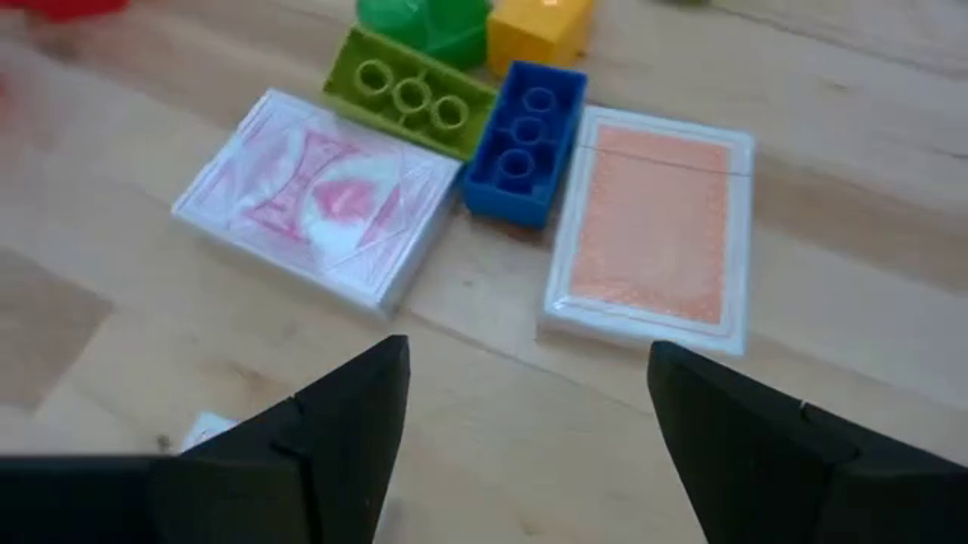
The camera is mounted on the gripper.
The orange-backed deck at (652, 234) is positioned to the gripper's right.
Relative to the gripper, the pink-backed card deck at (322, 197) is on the left.
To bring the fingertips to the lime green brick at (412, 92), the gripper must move 1.6 in to the left, 2.1 in up and 4.6 in forward.
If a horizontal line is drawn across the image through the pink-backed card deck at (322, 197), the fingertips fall below it.
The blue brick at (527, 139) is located 4.5 in from the end effector's fingertips.
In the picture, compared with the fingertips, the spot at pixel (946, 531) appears lower.
